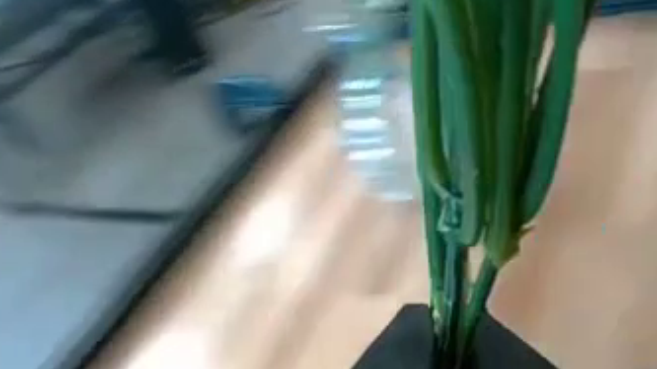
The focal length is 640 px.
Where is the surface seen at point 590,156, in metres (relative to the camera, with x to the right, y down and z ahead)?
(0.174, -0.018, 0.411)

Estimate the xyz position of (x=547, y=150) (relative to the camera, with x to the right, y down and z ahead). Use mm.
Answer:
(29, -4, 83)

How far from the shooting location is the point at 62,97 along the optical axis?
3.92 m

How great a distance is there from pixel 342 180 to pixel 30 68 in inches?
144.62

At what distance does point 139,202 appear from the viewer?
2.65 meters

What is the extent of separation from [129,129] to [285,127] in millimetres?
2831

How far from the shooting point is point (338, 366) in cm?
35.6

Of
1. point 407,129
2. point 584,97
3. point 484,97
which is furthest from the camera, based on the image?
point 584,97

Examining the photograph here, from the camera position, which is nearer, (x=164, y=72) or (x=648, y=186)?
(x=648, y=186)

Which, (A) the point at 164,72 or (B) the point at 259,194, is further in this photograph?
(A) the point at 164,72

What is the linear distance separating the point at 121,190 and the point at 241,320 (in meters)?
2.51

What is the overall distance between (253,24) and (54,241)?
5.636ft

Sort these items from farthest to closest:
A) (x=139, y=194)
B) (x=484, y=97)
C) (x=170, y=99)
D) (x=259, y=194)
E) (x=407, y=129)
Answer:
(x=170, y=99) > (x=139, y=194) > (x=259, y=194) > (x=407, y=129) > (x=484, y=97)

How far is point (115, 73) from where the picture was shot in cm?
393.0

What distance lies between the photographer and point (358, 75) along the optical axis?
1.338 feet

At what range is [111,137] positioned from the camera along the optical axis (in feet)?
10.78

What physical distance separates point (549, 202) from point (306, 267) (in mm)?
166

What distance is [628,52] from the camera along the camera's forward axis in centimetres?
49.1

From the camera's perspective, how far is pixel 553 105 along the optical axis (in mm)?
82

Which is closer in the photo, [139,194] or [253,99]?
[253,99]

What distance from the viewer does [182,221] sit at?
51.5cm

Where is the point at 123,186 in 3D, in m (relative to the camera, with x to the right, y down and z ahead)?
(-0.866, 0.014, 2.817)

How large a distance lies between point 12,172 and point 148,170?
3.275 feet
